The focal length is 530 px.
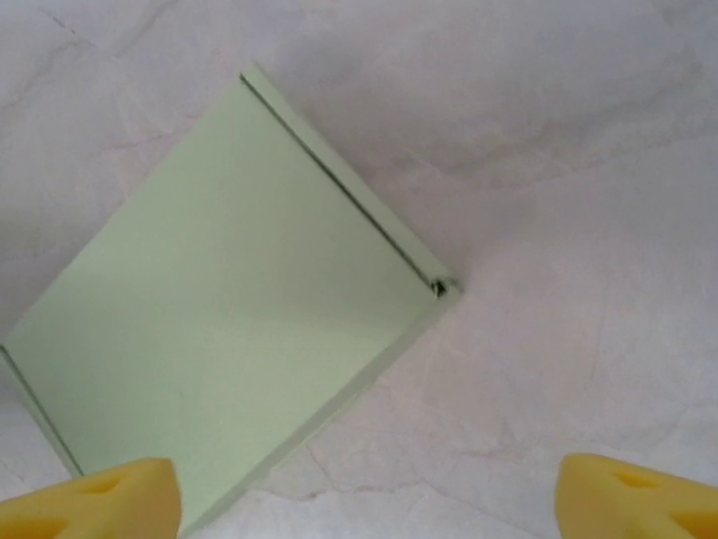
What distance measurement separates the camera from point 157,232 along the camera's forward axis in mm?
186

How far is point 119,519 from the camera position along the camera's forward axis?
0.072m

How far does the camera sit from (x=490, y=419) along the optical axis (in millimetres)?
188

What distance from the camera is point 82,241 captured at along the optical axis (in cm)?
24.7

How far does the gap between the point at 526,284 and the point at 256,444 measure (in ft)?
0.355

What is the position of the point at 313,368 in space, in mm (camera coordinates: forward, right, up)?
(165, -14, -31)

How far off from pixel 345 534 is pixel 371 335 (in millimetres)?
92

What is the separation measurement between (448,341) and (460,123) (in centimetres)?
8.2

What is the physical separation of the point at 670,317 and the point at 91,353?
0.666ft

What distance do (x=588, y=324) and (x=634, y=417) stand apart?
3.4 centimetres

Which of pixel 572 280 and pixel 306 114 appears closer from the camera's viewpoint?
pixel 572 280

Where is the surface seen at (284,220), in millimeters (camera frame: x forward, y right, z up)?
(172, -24, 16)

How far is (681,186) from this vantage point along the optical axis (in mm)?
176

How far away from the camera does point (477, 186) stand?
0.196 metres

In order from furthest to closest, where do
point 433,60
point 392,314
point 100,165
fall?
point 100,165, point 433,60, point 392,314

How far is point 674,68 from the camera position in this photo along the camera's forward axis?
0.180m

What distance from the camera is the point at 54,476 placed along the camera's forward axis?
24.2 cm

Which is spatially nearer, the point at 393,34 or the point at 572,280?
the point at 572,280

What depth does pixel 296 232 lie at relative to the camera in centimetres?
17.0

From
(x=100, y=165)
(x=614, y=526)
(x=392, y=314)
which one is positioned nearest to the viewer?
(x=614, y=526)

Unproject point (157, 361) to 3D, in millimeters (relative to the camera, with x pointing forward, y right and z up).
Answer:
(182, -71, -32)

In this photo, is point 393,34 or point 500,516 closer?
point 500,516

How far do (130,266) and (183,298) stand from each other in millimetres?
25
